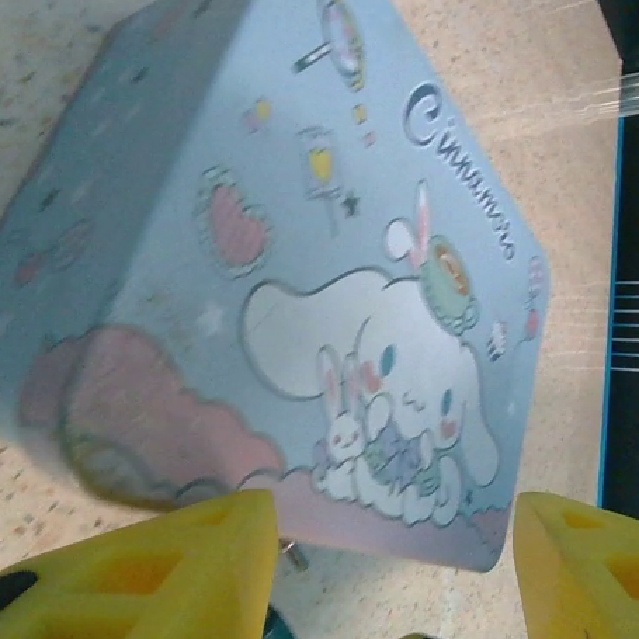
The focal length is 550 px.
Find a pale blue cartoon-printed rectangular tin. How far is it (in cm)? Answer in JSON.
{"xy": [261, 273], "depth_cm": 10.4}
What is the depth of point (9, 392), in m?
0.088
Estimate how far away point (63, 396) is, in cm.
7.8
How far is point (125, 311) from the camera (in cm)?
8.3
